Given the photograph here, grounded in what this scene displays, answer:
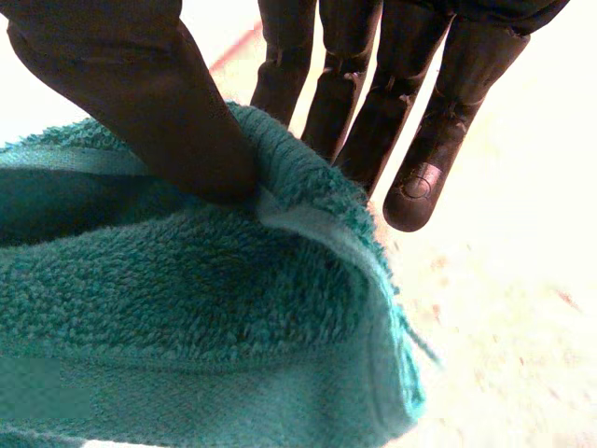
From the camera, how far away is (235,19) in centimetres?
92.4

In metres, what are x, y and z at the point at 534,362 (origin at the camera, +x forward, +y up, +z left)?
(0.595, -0.232, -0.390)

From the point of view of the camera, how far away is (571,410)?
564mm

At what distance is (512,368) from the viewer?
0.600 m

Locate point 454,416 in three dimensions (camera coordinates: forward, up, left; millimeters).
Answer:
(609, -328, -267)

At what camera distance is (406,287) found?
0.709m

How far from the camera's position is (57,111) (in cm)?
77.6

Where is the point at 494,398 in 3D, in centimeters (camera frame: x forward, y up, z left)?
(60.3, -29.4, -33.1)

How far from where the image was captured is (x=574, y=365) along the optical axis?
1.908 ft

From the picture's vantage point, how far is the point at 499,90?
0.743 m

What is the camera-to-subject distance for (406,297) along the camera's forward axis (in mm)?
705

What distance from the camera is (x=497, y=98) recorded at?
0.741 metres
